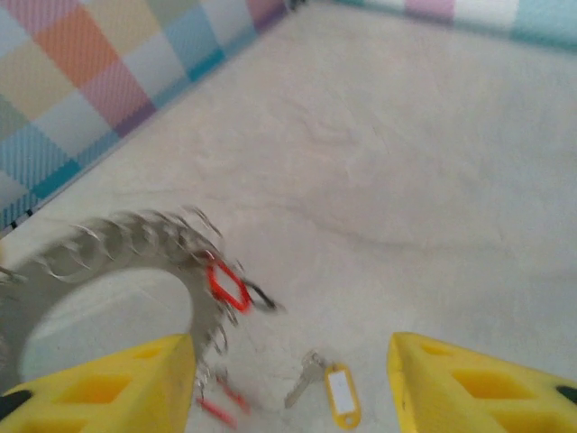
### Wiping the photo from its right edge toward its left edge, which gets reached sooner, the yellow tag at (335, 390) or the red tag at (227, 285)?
the yellow tag

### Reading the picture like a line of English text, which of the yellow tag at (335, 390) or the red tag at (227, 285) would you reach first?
the red tag

